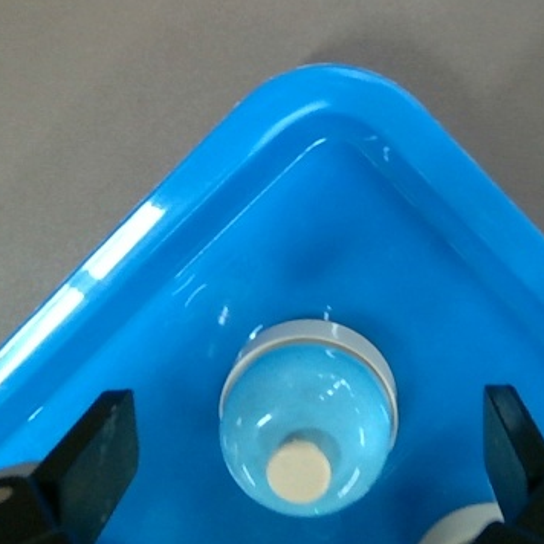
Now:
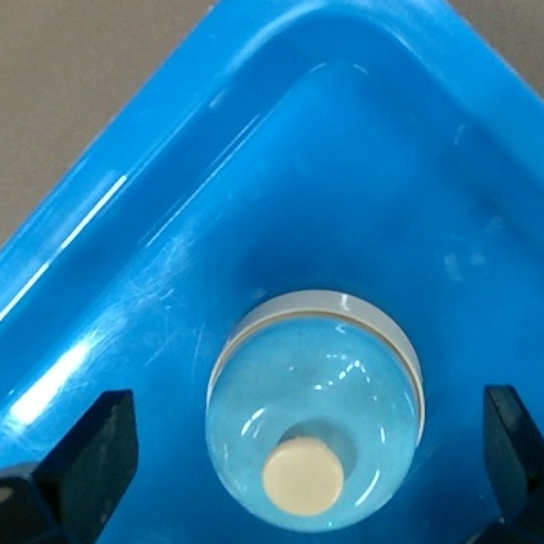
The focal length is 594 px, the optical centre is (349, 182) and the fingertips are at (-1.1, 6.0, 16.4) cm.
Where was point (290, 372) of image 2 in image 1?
[289, 387]
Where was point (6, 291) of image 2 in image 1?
[56, 319]
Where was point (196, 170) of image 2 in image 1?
[217, 222]
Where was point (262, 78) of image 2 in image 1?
[274, 154]
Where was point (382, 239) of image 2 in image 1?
[365, 280]
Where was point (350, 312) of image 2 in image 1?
[339, 339]
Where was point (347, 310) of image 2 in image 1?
[336, 338]
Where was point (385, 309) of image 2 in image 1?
[368, 337]
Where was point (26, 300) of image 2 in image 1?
[73, 327]
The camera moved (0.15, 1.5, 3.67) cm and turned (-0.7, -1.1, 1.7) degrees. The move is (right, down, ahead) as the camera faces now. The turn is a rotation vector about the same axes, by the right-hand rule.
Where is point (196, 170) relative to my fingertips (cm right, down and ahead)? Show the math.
Match in image 1: (217, 222)
Lens distortion: small
Without the rotation = (217, 222) rotated by (0.7, 1.1, -1.7) degrees = (230, 218)
Parallax in y = 218 - 170 = 48 px
Pixels from centre = 218 - 182 = 36 px
Depth = (focal length × move down - pixels from centre × move ahead) / parallax = (594 × 1.5 - 36 × 3.67) / 48 = (891 - 132.12) / 48 = 758.88 / 48 = 15.8 cm
Right of the camera = (x - centre x) × depth / focal length = (196 - 349) × 15.8 / 594 = -4.1 cm
Down from the camera = (y - centre y) × depth / focal length = (170 - 182) × 15.8 / 594 = -0.3 cm
Offset = (right, down, depth) - fingertips = (-4.1, -0.3, 15.8) - (-1.1, 6.0, 16.4) = (-3.0, -6.3, -0.6) cm
Between the fingers? no
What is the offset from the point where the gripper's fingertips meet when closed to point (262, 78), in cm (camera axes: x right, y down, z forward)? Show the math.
Match in image 1: (274, 154)
Lens distortion: small
Without the rotation = (274, 154) rotated by (0.7, 1.1, -1.7) degrees = (285, 149)
Parallax in y = 149 - 78 = 71 px
Pixels from centre = 149 - 182 = -33 px
Depth = (focal length × move down - pixels from centre × move ahead) / parallax = (594 × 1.5 - (-33) × 3.67) / 71 = (891 - (-121.11)) / 71 = 1012.11 / 71 = 14.3 cm
Right of the camera = (x - centre x) × depth / focal length = (262 - 349) × 14.3 / 594 = -2.1 cm
Down from the camera = (y - centre y) × depth / focal length = (78 - 182) × 14.3 / 594 = -2.5 cm
Offset = (right, down, depth) - fingertips = (-2.1, -2.5, 14.3) - (-1.1, 6.0, 16.4) = (-1.0, -8.5, -2.1) cm
Between the fingers? no
